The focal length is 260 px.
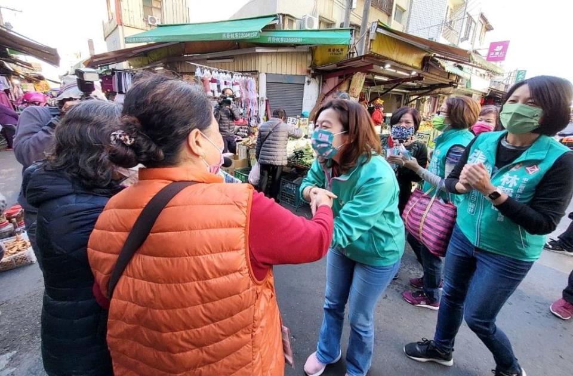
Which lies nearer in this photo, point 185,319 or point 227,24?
point 185,319

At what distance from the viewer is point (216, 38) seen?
7227 millimetres

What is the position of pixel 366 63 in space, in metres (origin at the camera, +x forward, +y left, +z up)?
(7.29, -2.24, 3.48)

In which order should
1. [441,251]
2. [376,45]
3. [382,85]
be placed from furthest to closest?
[382,85] → [376,45] → [441,251]

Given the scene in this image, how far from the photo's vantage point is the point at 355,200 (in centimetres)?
139

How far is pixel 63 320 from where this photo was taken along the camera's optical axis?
1.14m

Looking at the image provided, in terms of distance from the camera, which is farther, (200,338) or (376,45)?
(376,45)

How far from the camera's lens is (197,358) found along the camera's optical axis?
2.70ft

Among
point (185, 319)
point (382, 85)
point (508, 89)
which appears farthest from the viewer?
point (382, 85)

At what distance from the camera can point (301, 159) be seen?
519 cm

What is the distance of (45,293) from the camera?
122 cm

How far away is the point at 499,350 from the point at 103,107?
2.75 m

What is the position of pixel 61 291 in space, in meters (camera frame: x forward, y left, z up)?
(1.13, 0.97, -0.45)

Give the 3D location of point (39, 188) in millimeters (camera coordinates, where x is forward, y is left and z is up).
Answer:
(1085, 1029, -1)

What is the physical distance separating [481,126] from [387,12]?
13.9 metres

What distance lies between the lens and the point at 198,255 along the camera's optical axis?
739mm

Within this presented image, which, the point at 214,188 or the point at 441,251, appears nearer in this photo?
the point at 214,188

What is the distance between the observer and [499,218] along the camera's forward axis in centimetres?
150

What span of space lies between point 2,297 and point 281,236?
3.61 meters

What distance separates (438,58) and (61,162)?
10569mm

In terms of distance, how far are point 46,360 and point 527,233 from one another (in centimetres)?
254

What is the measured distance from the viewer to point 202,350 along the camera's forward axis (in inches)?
32.1

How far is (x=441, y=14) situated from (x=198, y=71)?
16.9 meters
